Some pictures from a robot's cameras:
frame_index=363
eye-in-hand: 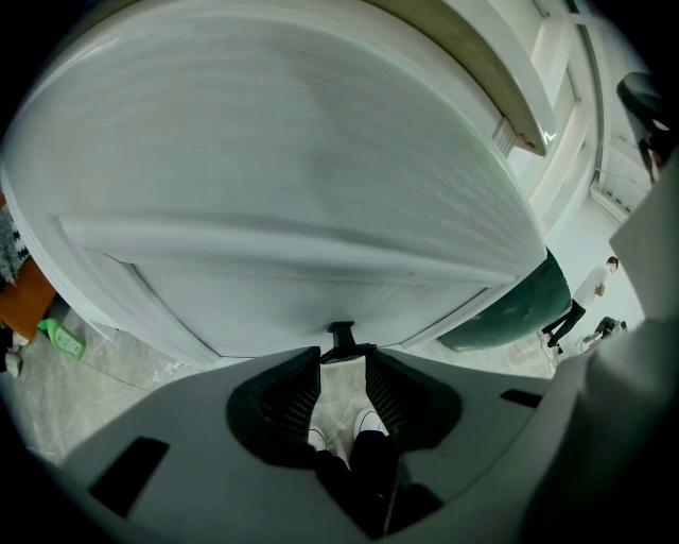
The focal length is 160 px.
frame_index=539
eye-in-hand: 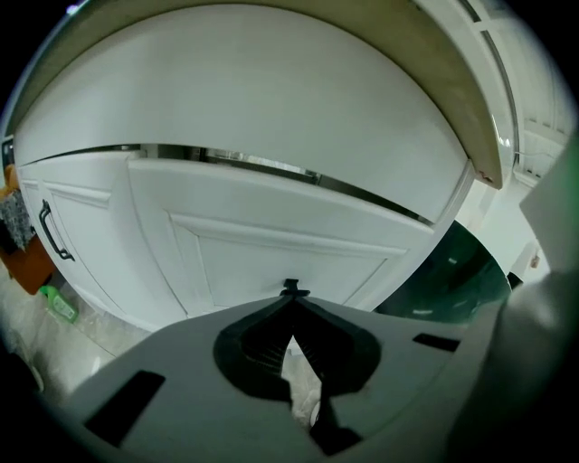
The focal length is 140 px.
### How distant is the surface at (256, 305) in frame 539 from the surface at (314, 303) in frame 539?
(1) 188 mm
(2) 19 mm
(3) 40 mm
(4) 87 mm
(3) 40 mm

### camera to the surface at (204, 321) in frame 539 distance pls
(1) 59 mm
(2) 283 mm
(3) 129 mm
(1) 59 mm

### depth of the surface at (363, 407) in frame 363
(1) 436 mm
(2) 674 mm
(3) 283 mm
(1) 436 mm

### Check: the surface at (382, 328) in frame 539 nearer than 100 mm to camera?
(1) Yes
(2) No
(1) Yes

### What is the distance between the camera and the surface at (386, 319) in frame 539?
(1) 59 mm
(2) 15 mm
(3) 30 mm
(1) 59 mm

